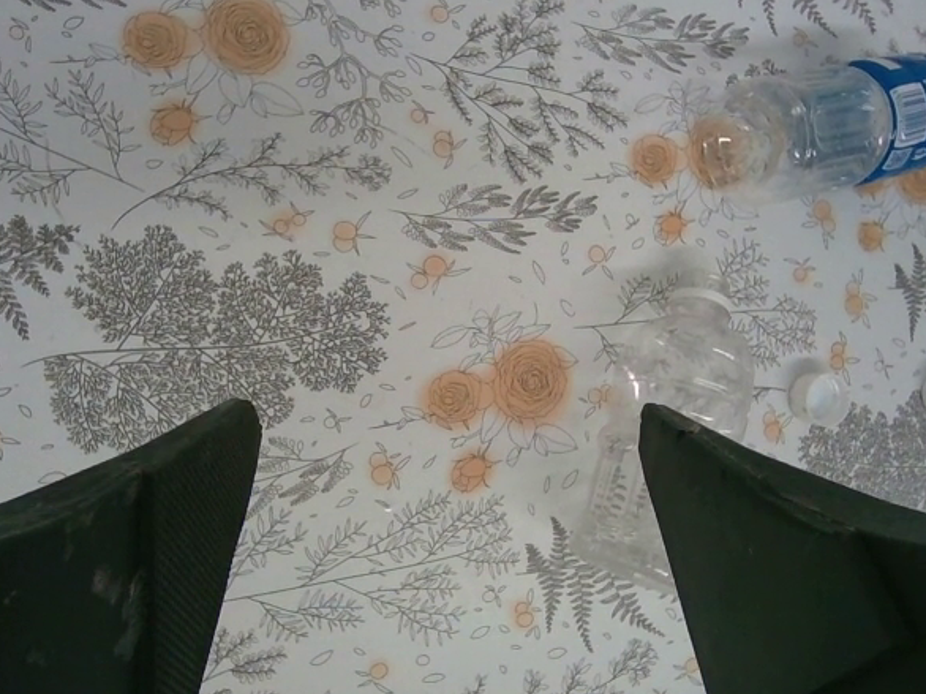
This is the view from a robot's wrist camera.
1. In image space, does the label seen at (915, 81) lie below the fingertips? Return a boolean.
False
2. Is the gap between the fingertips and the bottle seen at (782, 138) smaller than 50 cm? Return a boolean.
True
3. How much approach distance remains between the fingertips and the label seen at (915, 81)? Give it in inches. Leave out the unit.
8.7
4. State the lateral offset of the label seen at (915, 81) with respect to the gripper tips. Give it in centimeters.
23.6 to the right
